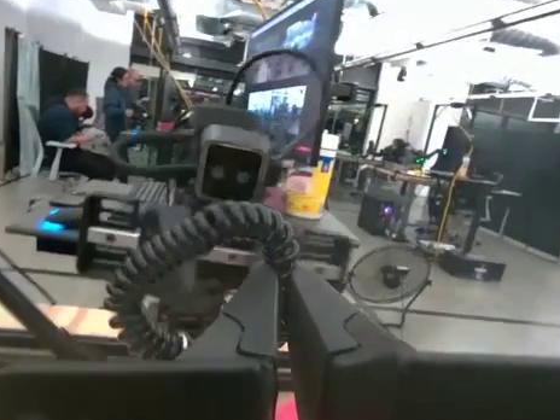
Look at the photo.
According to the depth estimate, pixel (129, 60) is 4.7 m from the camera.
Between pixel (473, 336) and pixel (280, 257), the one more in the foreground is pixel (280, 257).
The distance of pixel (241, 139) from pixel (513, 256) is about 5.9 m.
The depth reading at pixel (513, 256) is 5.3 m.
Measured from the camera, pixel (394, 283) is 2.8 m away.
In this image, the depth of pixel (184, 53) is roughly 4.7 m.
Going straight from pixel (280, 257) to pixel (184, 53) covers 5.1 m.
